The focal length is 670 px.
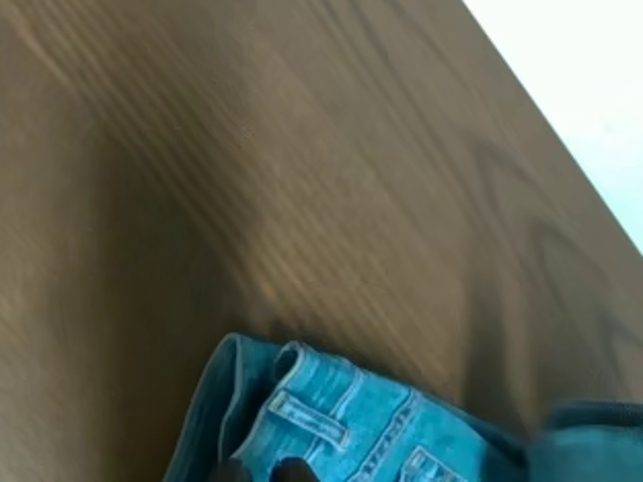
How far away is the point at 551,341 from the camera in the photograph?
22.58 inches

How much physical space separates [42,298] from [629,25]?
485 mm

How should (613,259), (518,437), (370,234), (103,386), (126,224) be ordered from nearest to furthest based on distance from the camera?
(103,386) → (126,224) → (370,234) → (518,437) → (613,259)

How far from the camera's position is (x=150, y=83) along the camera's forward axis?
1.349 feet

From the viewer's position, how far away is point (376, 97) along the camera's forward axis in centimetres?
52.1

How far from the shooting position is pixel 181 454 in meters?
0.366

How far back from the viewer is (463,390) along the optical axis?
0.504 m

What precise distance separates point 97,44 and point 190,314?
17.4 cm

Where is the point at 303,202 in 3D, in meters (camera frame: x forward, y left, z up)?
(0.458, 0.014, 0.026)

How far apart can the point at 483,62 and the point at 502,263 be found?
182 mm

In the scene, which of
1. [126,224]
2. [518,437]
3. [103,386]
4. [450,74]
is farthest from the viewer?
[450,74]

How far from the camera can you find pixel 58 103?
1.225ft

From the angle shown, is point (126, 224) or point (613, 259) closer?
point (126, 224)

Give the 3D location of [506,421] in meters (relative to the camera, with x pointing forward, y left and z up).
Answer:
(0.522, -0.140, -0.139)

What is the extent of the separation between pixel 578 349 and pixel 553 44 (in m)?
0.263

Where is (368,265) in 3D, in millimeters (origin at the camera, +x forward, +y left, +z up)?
(479, -32, -18)

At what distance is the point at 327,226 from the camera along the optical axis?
465mm

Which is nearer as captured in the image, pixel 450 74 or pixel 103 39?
pixel 103 39

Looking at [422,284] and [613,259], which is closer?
[422,284]

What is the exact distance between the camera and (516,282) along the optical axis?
0.565 metres

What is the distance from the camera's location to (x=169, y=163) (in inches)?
15.99

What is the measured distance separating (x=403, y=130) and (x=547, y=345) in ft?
0.709

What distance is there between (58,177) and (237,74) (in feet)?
0.482
